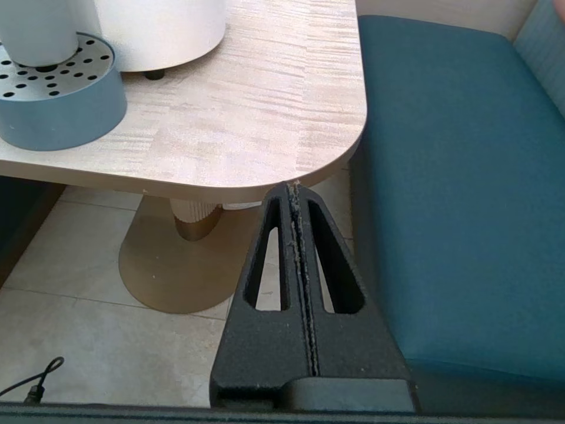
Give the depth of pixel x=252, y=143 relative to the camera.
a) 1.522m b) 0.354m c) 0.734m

b

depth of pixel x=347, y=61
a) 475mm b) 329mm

a

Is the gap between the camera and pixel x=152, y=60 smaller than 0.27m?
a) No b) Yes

a

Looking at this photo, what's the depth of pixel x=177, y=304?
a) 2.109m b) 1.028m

b

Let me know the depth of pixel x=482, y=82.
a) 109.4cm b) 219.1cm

a

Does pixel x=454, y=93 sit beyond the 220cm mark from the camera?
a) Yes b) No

b

